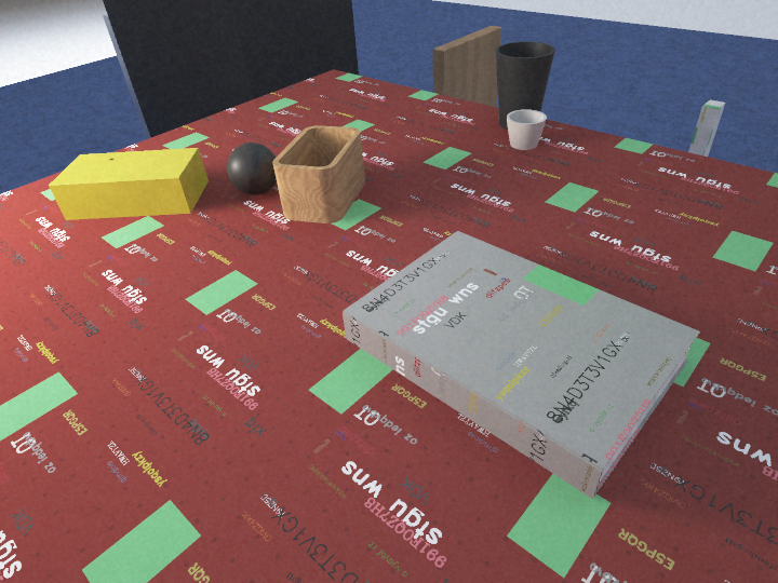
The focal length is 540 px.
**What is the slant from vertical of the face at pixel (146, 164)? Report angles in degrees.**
Approx. 90°

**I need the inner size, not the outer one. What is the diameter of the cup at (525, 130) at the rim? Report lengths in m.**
Approx. 0.040 metres

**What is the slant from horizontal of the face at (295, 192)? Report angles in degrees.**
Approx. 90°

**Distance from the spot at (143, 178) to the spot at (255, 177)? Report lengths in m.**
Approx. 0.116 metres

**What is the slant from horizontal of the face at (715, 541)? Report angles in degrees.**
Approx. 0°

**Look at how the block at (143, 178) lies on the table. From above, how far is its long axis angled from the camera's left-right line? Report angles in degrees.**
Approx. 0°

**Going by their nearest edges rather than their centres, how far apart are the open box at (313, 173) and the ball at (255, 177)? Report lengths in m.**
Approx. 0.021 metres

